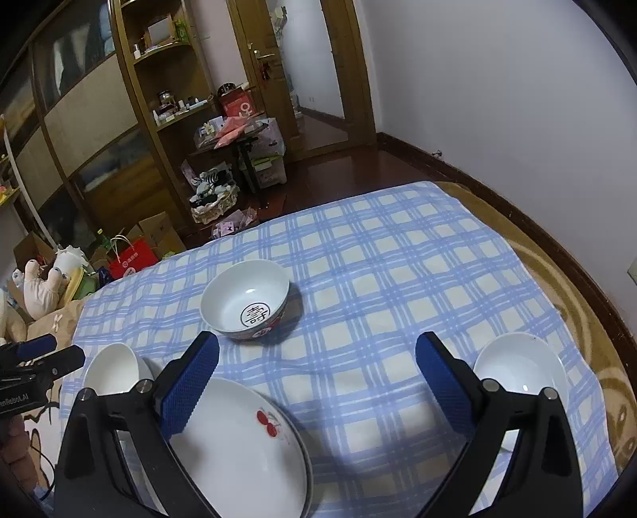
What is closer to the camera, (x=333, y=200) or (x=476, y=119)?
(x=476, y=119)

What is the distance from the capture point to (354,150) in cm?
189.5

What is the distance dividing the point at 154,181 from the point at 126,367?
1249 mm

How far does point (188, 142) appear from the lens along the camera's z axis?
119.2 centimetres

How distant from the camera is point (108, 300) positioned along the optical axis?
0.402 metres

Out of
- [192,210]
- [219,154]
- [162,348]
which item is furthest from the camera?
[219,154]

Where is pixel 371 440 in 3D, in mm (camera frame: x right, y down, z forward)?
(46, 151, 168)

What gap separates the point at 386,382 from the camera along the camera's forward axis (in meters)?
0.203

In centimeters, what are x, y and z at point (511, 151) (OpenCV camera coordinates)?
(87.0, -50.5, 75.6)

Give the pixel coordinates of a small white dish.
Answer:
(522, 367)

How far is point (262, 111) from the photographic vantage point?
1413 millimetres

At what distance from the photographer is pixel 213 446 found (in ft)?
0.598

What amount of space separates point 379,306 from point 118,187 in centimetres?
158.8

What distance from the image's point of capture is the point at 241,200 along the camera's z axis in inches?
54.90

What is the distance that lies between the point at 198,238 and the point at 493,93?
1726 mm

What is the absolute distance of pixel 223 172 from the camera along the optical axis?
131.5cm

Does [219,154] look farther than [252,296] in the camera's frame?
Yes

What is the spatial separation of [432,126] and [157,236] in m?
1.683
